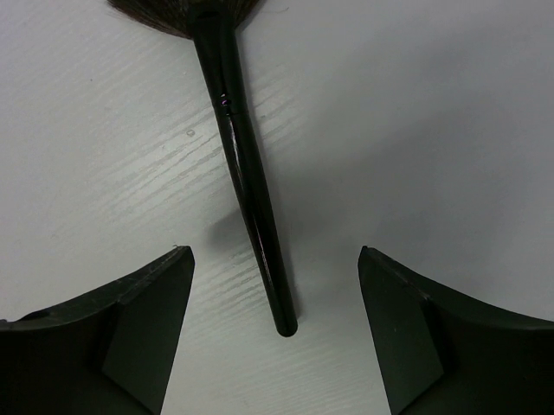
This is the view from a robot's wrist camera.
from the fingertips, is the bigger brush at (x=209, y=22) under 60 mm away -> No
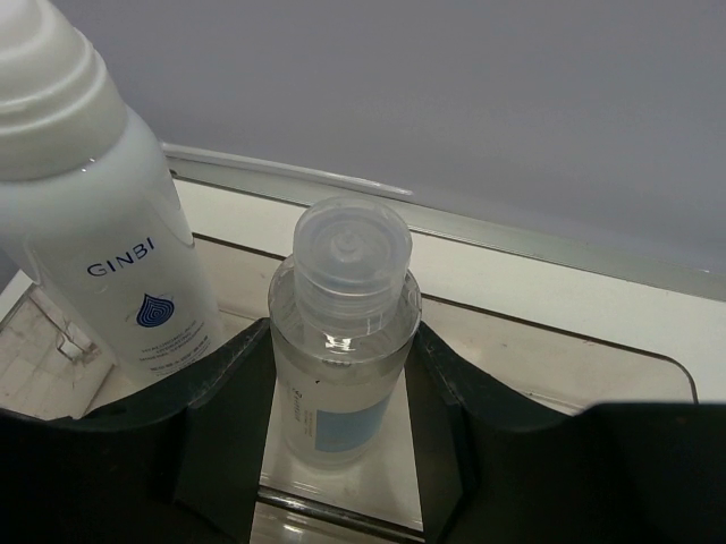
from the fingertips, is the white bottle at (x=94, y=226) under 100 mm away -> Yes
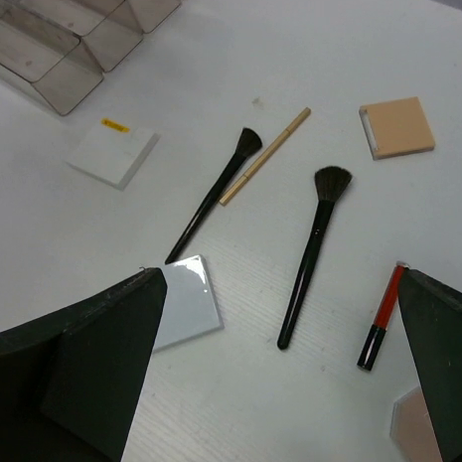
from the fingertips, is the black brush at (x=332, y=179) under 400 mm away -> Yes
